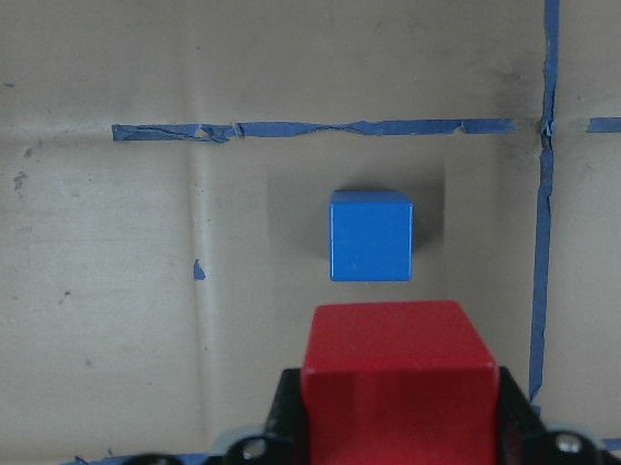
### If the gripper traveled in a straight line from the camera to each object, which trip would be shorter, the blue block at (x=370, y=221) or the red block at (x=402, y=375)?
the red block

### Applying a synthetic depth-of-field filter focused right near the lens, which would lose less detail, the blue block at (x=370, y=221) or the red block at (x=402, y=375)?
the red block

